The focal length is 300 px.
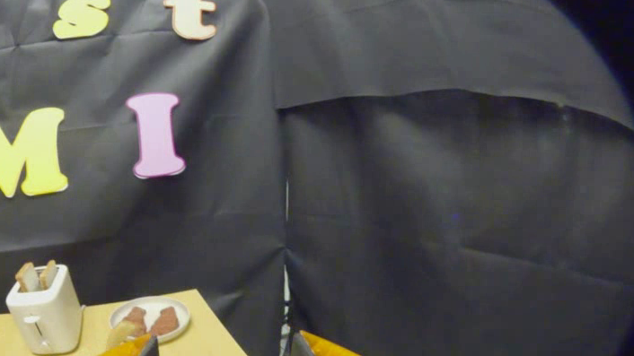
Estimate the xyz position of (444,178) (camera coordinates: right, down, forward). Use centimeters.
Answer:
(33.3, -1.2, 70.1)

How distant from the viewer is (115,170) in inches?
28.90

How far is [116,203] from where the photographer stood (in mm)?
725

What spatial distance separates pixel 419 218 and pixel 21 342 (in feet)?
3.529

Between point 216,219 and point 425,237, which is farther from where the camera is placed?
point 216,219

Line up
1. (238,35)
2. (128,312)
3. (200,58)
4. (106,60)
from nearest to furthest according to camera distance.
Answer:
(128,312) < (106,60) < (200,58) < (238,35)

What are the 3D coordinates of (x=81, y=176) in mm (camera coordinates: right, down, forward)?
(-688, -37, 662)

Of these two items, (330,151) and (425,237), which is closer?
(425,237)

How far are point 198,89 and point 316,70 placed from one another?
0.417 meters

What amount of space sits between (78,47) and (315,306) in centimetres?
139.3

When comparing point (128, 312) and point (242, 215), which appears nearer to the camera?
point (128, 312)

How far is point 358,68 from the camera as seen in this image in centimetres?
84.6

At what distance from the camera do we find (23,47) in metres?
0.507

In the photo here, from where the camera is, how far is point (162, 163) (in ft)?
2.760

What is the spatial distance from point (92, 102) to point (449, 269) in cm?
118.3

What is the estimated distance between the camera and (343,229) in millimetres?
925

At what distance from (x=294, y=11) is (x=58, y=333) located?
143.5 centimetres

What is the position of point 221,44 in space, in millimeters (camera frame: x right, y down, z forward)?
(-317, -614, 995)

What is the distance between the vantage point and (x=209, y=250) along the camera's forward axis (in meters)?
0.937

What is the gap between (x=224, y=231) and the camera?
97.3cm

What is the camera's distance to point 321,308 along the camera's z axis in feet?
3.217

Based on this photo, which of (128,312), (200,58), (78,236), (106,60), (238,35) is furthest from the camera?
(238,35)

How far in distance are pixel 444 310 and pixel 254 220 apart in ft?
2.422
